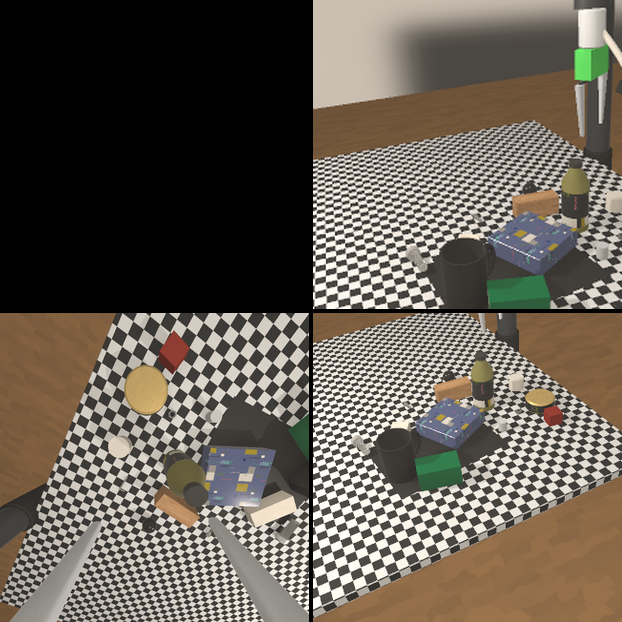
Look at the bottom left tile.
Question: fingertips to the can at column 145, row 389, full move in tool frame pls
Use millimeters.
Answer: Left 13 millimetres, then up 137 millimetres, then forward 197 millimetres.

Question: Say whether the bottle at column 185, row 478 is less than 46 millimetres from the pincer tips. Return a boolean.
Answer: False

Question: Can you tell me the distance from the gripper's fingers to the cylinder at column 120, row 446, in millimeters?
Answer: 208 millimetres.

